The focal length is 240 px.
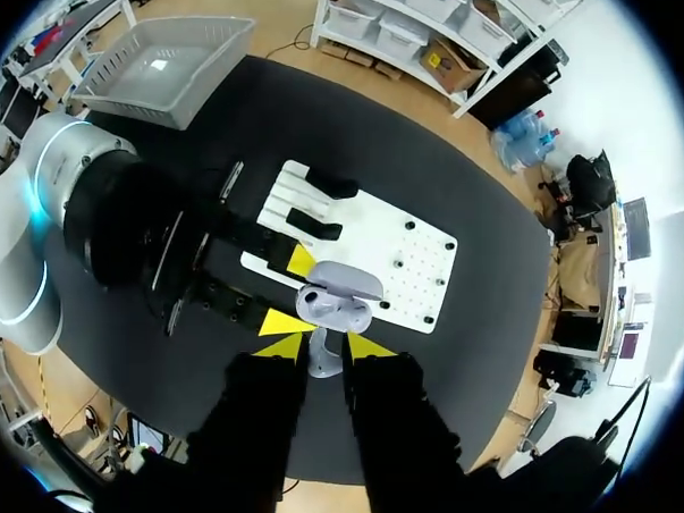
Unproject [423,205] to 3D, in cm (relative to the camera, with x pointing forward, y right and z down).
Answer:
(36.3, 13.1, -8.0)

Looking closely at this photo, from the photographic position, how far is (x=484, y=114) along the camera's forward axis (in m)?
1.395

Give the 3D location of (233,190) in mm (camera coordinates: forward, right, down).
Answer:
(291, -146, -89)

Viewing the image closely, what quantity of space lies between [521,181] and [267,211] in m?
2.131

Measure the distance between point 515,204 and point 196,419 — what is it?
733mm

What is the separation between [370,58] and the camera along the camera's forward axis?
1.224 m

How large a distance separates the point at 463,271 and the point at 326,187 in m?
0.267

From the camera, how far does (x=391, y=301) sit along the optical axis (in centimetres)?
32.9

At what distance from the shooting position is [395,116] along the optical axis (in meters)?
0.370

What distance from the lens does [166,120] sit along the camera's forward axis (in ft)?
0.804

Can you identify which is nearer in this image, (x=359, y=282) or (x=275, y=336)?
(x=359, y=282)

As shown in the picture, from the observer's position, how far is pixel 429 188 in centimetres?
37.0

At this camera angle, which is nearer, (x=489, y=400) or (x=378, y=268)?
(x=378, y=268)

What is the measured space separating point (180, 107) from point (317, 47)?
1580 millimetres

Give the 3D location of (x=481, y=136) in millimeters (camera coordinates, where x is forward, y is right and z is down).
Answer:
(1461, 1093, -911)

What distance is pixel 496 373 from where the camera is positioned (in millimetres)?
389

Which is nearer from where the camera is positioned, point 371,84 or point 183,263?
point 183,263

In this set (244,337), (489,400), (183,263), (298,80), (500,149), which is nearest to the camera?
(183,263)

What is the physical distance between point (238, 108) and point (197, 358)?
14.77 inches

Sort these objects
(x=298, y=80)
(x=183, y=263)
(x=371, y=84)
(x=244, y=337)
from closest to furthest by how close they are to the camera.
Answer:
(x=183, y=263)
(x=244, y=337)
(x=298, y=80)
(x=371, y=84)

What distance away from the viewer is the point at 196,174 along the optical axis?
27.9 cm

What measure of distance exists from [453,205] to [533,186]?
80.90 inches

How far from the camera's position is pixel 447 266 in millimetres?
359
